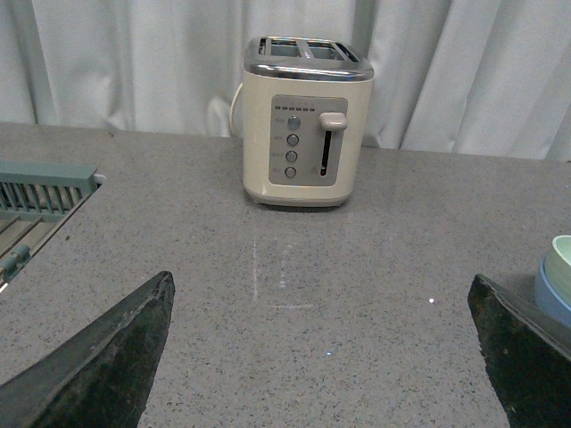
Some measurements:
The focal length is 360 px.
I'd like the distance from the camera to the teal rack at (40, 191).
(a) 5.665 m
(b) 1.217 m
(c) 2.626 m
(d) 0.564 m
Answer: d
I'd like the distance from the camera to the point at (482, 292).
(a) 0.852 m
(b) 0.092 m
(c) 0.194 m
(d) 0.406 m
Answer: b
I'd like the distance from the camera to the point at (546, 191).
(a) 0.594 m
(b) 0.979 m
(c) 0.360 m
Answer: a
